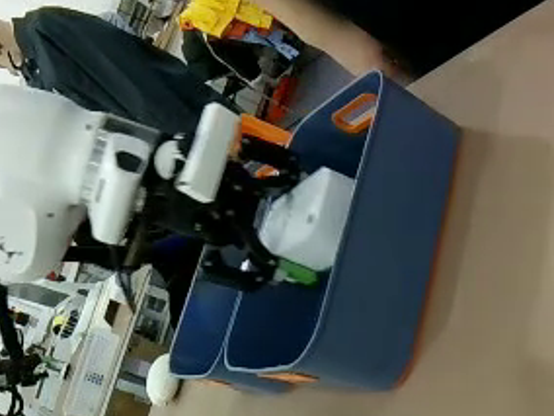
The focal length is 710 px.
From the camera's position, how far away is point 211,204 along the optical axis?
0.598 m

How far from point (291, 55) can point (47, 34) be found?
7.617 feet

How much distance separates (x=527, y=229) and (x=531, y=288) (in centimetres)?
4.9

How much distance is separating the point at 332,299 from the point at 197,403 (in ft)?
1.804

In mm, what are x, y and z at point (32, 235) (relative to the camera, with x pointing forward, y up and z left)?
(573, -21, 206)

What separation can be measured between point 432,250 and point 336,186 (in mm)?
97

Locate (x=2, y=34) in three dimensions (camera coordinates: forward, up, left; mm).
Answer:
(2207, 598, 902)

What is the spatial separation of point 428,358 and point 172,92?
184.0 cm

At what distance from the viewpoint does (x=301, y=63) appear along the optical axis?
4368 mm

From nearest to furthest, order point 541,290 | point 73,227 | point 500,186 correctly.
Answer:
point 541,290, point 500,186, point 73,227

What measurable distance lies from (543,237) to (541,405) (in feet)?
0.399

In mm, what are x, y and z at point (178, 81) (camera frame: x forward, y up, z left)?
(2292, 420, 318)

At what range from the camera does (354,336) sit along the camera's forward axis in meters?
0.535

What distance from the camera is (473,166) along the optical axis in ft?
1.955

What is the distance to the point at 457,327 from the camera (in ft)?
1.736

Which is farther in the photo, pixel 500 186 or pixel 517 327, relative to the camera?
pixel 500 186

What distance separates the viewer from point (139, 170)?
552 mm

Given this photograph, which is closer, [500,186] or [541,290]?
[541,290]

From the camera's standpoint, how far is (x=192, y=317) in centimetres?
89.0

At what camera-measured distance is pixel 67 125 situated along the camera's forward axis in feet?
1.906

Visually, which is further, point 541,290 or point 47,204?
point 47,204

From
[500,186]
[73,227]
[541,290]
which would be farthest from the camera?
[73,227]

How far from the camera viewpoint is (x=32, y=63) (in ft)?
7.428
